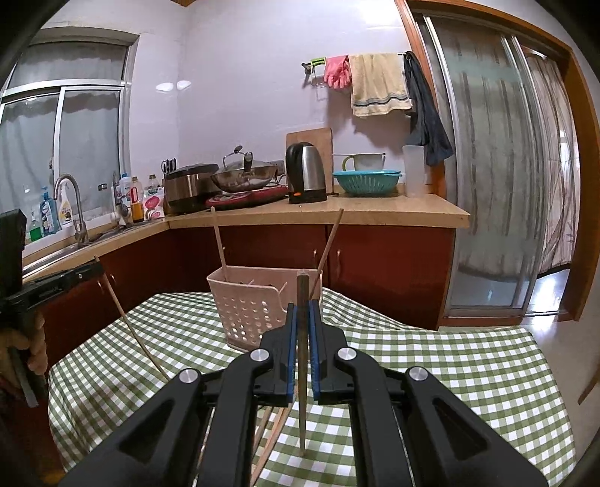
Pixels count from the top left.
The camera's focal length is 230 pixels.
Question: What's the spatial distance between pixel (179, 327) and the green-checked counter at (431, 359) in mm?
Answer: 520 millimeters

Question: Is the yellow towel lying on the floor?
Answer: No, it is hanging on a rail on the wall.

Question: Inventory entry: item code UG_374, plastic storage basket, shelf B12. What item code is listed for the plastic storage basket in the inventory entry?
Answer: UG_374

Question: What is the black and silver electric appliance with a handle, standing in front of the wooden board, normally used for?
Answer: Boiling water

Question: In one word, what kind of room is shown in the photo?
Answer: Kitchen

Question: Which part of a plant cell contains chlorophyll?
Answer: The chloroplast

